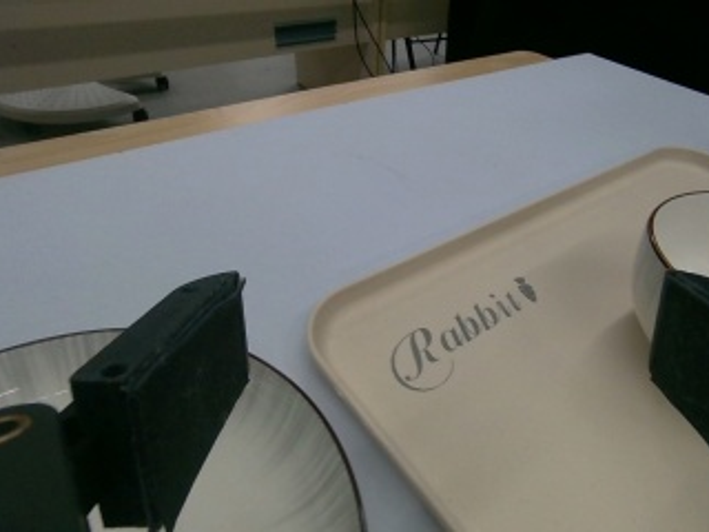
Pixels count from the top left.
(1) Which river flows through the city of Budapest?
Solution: The Danube
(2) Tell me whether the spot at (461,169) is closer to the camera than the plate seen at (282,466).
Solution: no
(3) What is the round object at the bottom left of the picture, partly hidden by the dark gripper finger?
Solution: A plate
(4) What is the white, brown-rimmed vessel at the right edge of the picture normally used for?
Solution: It is normally used for holding food or drink.
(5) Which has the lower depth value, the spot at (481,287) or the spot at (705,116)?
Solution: the spot at (481,287)
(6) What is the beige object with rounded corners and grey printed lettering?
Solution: It is a serving tray.
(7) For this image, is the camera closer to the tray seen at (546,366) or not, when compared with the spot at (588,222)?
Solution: yes
